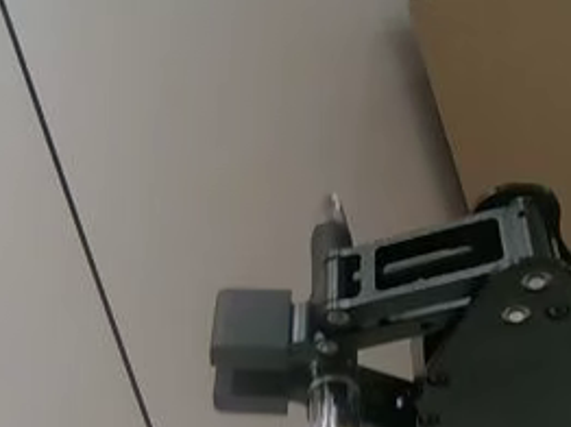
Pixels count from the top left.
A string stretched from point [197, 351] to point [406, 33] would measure 416 mm.
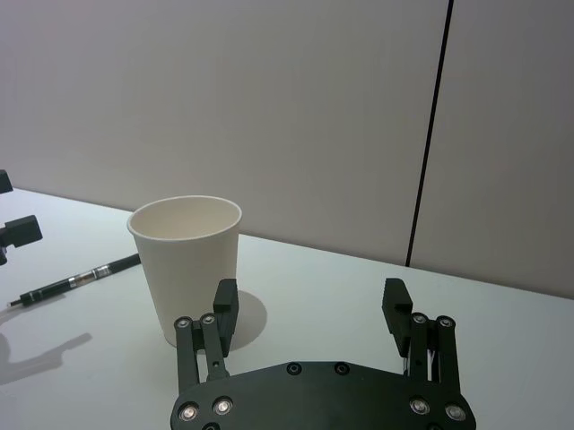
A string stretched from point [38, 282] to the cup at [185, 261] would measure 246 mm.
